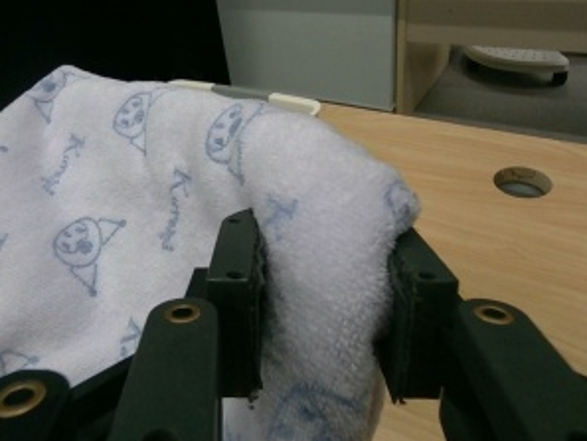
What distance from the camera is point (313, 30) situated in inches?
58.11

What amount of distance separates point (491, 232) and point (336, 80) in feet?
4.321

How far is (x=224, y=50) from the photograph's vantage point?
1554 millimetres

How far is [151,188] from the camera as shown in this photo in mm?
134

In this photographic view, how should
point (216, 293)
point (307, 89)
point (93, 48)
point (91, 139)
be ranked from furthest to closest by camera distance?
point (307, 89) → point (93, 48) → point (91, 139) → point (216, 293)

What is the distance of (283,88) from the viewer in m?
1.698

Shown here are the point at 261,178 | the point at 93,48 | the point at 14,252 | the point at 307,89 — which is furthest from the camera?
the point at 307,89

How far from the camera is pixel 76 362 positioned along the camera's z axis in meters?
0.112

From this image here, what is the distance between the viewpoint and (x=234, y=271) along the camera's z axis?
7.6 centimetres

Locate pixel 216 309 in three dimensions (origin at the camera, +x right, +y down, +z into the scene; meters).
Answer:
(-0.013, 0.015, 0.070)

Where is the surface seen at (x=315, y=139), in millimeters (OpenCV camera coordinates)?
(5, -19, 101)

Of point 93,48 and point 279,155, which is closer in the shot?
point 279,155

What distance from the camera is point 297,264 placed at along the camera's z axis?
87 millimetres

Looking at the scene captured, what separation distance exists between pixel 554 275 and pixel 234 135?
0.304 metres

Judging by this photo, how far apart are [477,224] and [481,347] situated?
1.121ft

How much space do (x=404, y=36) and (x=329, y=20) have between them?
0.831 ft

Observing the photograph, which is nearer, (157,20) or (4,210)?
(4,210)

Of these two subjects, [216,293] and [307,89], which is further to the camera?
[307,89]

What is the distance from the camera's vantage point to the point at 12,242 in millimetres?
130

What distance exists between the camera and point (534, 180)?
1.351 feet

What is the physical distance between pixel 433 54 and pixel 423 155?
4.615ft

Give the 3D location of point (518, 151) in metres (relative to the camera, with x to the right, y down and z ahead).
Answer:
(0.230, -0.071, 0.449)

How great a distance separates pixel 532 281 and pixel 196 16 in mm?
1391
